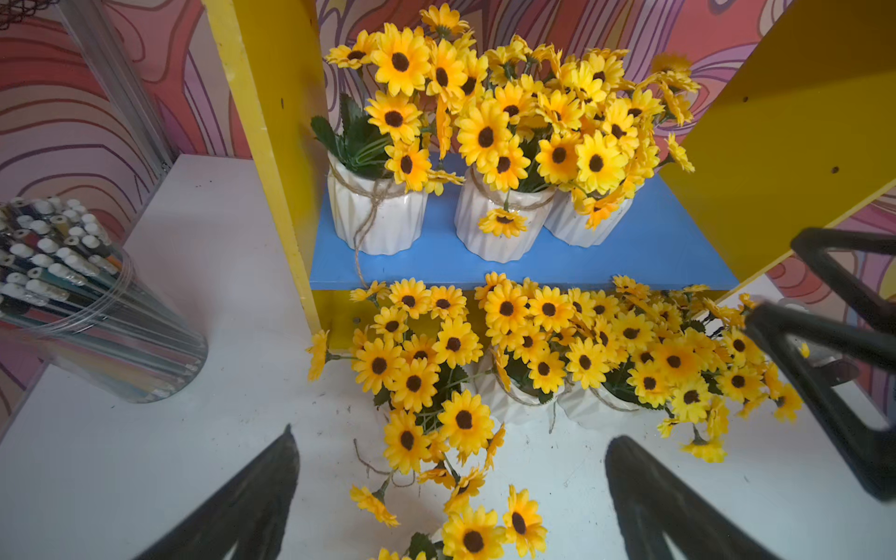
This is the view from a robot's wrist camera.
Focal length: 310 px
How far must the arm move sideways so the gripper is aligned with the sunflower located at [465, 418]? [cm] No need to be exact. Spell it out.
right one centimetre

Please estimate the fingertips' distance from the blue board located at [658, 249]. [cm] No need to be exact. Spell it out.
thirty-nine centimetres

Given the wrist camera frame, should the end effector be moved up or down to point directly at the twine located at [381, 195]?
up

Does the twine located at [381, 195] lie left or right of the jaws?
left

